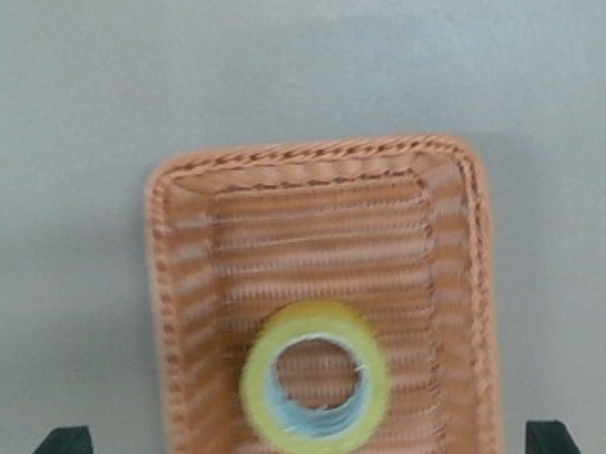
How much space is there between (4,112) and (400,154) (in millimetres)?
310

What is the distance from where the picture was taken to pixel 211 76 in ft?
1.87

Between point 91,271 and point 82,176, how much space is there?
76 mm

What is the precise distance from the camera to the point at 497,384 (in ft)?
1.78

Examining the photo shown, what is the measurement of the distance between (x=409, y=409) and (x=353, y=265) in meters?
0.13

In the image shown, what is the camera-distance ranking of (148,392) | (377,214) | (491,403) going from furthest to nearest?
(148,392), (377,214), (491,403)

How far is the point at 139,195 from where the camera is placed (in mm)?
590

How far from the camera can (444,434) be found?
2.000ft

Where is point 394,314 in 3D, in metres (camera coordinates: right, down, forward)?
(0.075, 0.070, 0.596)

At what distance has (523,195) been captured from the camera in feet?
1.88

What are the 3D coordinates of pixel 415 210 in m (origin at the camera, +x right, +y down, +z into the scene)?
(0.090, -0.013, 0.578)

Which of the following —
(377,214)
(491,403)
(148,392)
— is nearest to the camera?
(491,403)

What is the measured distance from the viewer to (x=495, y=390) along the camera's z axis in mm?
544

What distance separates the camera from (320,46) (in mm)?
561

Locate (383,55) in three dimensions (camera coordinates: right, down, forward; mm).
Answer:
(63, -133, 560)

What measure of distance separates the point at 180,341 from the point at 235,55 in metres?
0.22

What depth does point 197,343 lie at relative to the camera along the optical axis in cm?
57.8

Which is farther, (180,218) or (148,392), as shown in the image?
(148,392)

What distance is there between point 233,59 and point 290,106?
0.187 ft

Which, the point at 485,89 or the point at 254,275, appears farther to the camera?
the point at 254,275

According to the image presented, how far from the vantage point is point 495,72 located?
0.56 m

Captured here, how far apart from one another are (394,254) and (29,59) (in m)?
0.32
